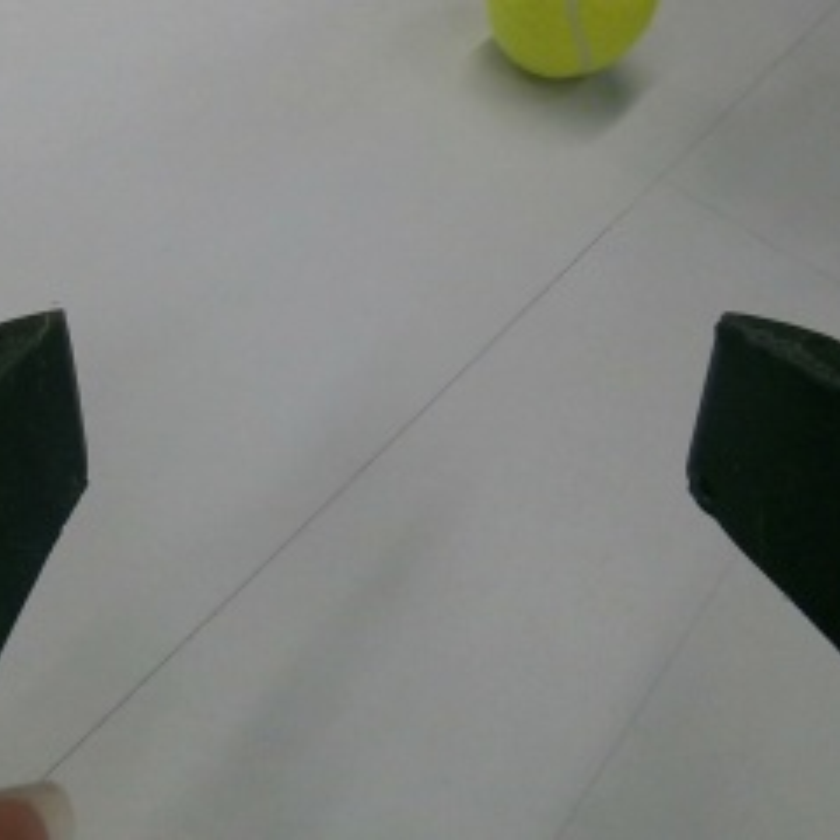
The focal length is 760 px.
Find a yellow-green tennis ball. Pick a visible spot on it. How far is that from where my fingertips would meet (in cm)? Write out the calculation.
Where the fingertips would meet: pixel (373, 387), depth ≈ 10.8 cm
Yellow-green tennis ball: pixel (565, 43), depth ≈ 28.5 cm
Forward = object depth - fingertip depth = 28.5 - 10.8 = 17.7 cm
Right of the fingertips ≈ 8.0 cm
Down from the fingertips ≈ -13.8 cm
Total distance = sqrt(forward^2 + right^2 + down^2) = sqrt(17.7^2 + 8.0^2 + (-13.8)^2) = 23.8 cm
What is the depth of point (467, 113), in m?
0.302
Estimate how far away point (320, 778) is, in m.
0.169
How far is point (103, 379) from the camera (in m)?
0.222
